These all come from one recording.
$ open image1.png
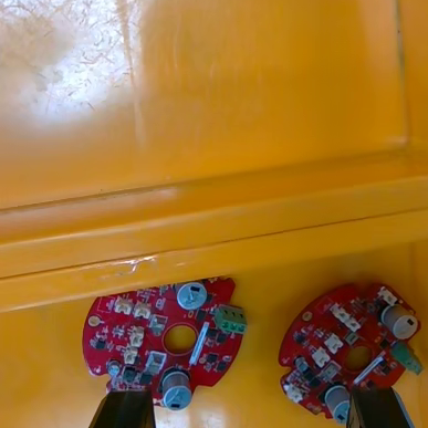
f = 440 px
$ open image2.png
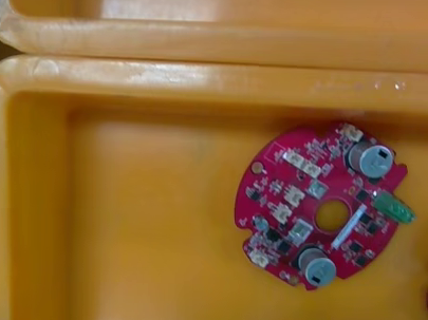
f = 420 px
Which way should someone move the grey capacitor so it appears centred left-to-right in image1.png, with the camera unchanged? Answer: left
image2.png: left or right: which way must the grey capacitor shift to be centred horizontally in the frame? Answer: left
